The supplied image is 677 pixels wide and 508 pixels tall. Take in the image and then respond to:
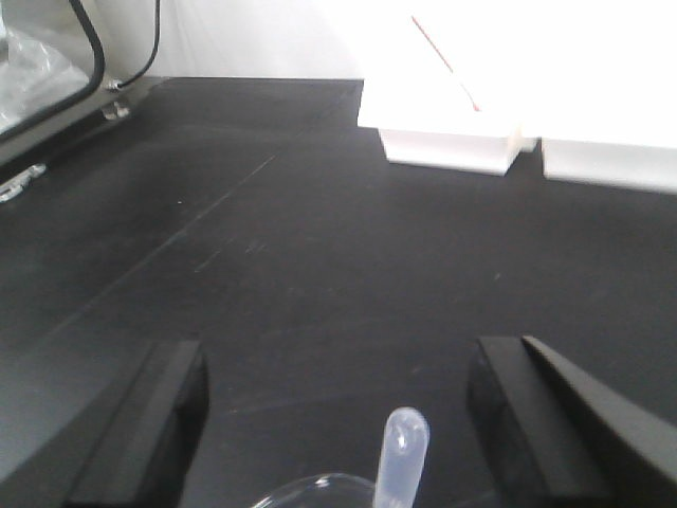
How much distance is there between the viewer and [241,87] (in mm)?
866

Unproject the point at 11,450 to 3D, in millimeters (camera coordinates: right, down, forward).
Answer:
(-219, 142, 350)

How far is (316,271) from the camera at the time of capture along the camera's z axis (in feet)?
1.427

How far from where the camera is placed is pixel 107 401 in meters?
0.088

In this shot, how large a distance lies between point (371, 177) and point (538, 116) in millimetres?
176

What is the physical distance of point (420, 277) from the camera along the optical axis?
0.403 meters

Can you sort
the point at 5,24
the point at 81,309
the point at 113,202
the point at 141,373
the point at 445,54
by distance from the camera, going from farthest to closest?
the point at 5,24 > the point at 113,202 > the point at 445,54 > the point at 81,309 > the point at 141,373

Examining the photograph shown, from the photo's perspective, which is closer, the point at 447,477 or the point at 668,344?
the point at 447,477

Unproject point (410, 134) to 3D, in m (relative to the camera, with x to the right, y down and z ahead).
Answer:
(0.070, -0.100, 0.506)

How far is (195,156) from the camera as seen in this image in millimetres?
683

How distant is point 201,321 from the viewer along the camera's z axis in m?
0.416

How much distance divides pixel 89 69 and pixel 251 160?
0.388m

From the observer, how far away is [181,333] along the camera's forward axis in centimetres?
40.7

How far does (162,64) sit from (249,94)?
0.284 meters

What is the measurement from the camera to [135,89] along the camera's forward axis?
93.8cm

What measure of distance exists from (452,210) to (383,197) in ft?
0.234

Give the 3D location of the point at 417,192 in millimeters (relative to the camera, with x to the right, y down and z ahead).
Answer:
(75, -44, 500)

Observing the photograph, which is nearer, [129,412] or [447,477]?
[129,412]

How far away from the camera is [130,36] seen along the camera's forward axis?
100.5 cm

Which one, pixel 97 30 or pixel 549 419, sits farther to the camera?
pixel 97 30

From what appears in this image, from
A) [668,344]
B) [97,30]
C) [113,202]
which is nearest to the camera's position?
[668,344]

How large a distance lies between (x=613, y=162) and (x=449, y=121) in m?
0.136

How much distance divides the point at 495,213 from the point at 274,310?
0.205 metres
